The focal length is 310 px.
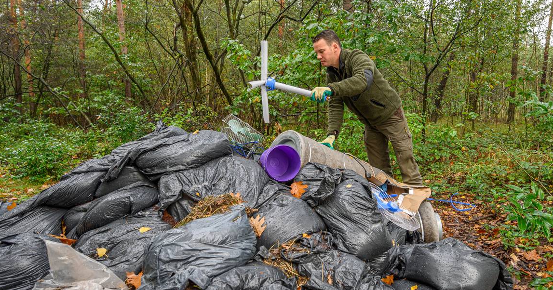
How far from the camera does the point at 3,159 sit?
16.1 ft

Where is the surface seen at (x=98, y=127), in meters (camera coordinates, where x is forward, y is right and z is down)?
(7.07, -4.09, -0.40)

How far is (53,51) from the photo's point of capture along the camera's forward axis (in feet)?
35.1

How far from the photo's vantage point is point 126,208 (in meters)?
2.35

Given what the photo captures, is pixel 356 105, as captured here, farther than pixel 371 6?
No

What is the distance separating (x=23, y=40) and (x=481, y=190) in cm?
1210

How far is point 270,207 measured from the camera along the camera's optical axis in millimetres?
2259

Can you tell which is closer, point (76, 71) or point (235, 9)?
point (235, 9)

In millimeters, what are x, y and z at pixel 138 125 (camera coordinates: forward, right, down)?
(5400, -2418, -351)

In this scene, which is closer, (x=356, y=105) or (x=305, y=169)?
(x=305, y=169)

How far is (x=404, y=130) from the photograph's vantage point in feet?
10.4

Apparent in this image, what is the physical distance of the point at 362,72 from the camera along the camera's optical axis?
2735 mm

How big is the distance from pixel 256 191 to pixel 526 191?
177cm

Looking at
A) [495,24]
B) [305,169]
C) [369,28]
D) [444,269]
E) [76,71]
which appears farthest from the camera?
[76,71]

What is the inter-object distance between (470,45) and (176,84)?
6.98m

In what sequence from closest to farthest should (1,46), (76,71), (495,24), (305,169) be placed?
(305,169)
(495,24)
(1,46)
(76,71)

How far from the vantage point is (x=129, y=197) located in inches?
93.9

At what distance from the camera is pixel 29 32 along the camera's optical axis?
9353 millimetres

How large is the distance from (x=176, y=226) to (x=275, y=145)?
147 centimetres

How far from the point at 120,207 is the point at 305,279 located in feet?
4.85

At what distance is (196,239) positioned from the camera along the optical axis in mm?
1745

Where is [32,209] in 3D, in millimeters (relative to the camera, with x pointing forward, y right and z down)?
(2391, -1891, 498)

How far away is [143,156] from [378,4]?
11.7 ft
